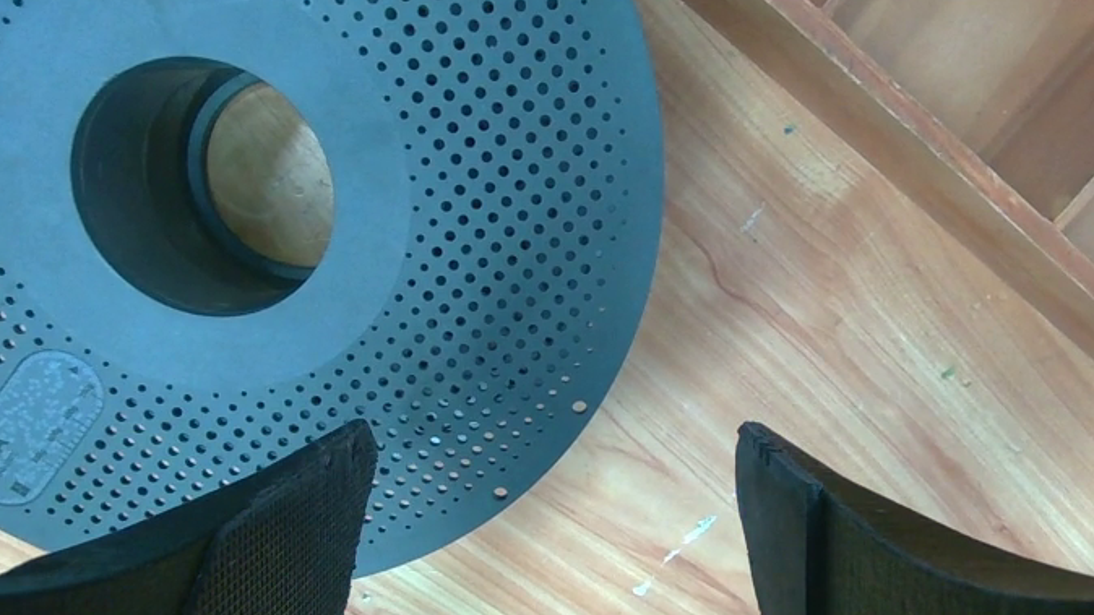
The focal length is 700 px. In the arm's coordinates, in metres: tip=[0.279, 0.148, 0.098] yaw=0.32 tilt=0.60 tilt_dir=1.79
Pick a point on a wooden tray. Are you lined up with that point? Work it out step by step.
Wooden tray: pixel (1052, 93)
Going straight down, the gripper lands at: (554, 410)
Offset right in the image ≈ 0.152 m
Offset up in the image ≈ 0.077 m
Image right, in the arm's axes = (cos(yaw), sin(yaw)) = (cos(0.32), sin(0.32)) = (0.949, 0.315)
Image up, in the arm's axes = (-sin(yaw), cos(yaw)) = (-0.315, 0.949)
Move = offset right · image right + offset up · image up = 0.152 · (0.949, 0.315) + 0.077 · (-0.315, 0.949) = (0.120, 0.121) m
New position = tip + move = (0.279, 0.148) + (0.120, 0.121) = (0.399, 0.269) m
Distance to move = √(0.120² + 0.121²) = 0.170 m
Lined up (within 0.02 m)? 0.170 ≥ 0.02, so no
